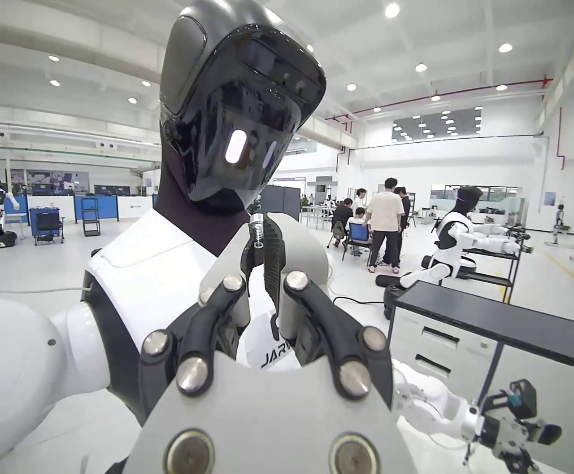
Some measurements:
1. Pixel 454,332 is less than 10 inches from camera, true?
no
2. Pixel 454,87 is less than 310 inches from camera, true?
yes
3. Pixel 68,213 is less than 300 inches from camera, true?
yes
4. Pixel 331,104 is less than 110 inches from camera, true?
no
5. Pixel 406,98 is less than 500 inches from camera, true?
yes
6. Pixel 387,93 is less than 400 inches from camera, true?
yes
